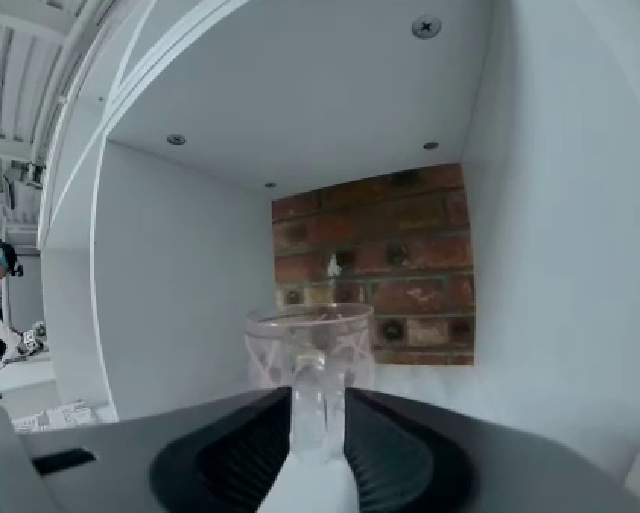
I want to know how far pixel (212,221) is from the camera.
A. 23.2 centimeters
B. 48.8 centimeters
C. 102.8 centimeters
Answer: A
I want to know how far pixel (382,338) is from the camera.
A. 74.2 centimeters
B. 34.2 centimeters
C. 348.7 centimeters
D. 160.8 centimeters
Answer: B
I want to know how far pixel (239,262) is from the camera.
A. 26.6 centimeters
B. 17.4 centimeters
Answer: A
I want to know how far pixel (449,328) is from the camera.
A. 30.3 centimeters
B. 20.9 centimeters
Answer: A
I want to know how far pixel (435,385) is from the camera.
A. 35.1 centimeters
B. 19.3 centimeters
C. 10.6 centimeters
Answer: B
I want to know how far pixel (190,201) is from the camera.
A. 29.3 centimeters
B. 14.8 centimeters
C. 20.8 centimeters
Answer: C
